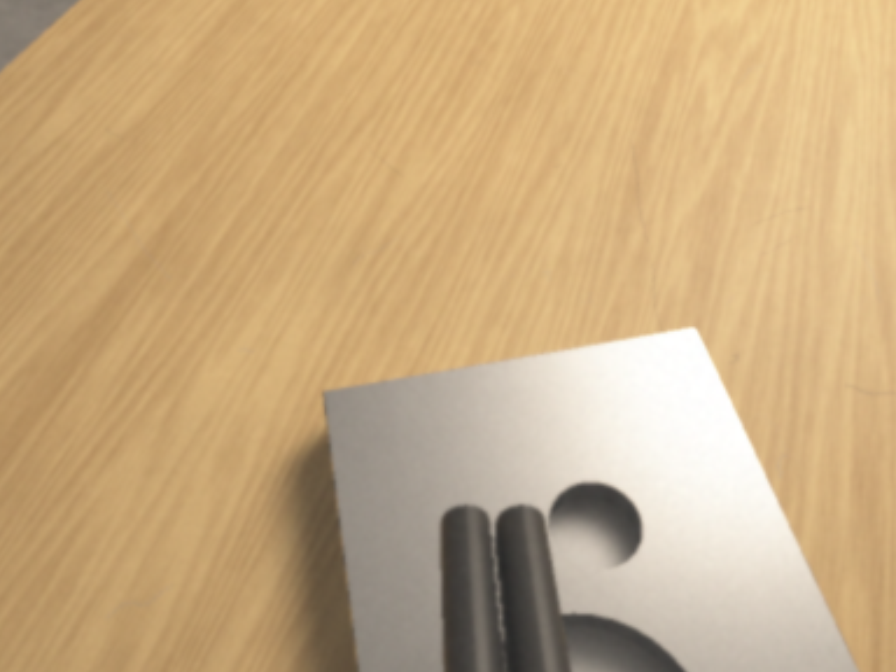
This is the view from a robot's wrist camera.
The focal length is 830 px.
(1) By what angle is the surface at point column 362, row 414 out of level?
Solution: approximately 0°
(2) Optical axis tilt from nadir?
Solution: approximately 37°
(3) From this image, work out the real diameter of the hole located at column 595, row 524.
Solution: approximately 1.7 centimetres
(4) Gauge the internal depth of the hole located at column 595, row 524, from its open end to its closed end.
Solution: approximately 0.7 centimetres
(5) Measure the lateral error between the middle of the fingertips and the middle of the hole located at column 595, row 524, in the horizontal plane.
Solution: approximately 2.6 centimetres
